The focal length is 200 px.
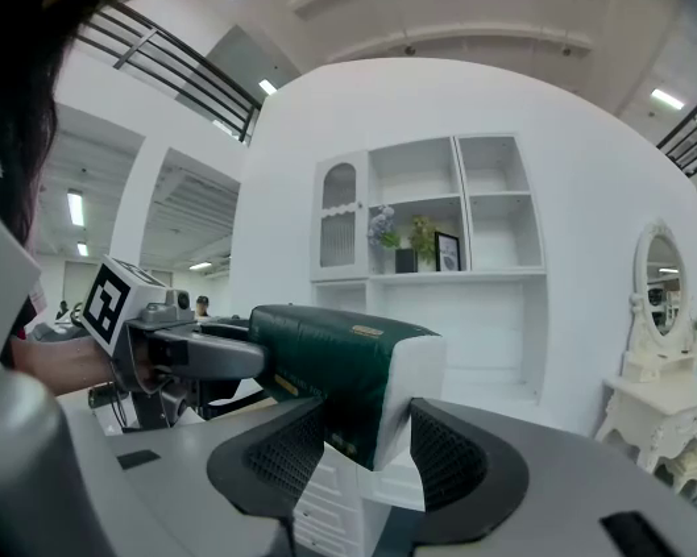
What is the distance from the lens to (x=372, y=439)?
0.08 metres

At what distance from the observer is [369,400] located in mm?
89

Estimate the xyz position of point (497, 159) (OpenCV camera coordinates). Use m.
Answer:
(0.732, -0.629, 0.776)

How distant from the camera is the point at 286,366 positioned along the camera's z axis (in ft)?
0.41

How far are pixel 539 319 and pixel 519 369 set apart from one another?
0.967ft

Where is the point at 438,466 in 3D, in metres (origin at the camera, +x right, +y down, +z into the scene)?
(0.038, 0.085, 0.061)

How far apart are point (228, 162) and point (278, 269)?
1304mm

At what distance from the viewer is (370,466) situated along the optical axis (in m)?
0.08

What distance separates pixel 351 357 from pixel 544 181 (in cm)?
119.7

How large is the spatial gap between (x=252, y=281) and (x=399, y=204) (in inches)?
48.43

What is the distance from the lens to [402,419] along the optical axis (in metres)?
0.09

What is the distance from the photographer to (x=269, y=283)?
140.7 centimetres

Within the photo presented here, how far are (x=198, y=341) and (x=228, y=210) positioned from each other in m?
3.13

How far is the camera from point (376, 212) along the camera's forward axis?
86.8cm

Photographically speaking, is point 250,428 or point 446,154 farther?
point 446,154

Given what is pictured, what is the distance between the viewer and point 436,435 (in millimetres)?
67

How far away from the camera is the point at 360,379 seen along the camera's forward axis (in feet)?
0.31

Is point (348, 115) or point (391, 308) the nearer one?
point (391, 308)

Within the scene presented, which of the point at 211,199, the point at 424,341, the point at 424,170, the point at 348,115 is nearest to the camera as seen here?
the point at 424,341

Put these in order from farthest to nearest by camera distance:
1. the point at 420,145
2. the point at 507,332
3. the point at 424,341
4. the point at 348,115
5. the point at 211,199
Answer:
the point at 211,199 > the point at 348,115 > the point at 420,145 > the point at 507,332 > the point at 424,341

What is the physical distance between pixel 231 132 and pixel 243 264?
1.64 m

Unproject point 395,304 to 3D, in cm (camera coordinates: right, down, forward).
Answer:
(24.3, 13.5, 99.5)

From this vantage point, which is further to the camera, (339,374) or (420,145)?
(420,145)
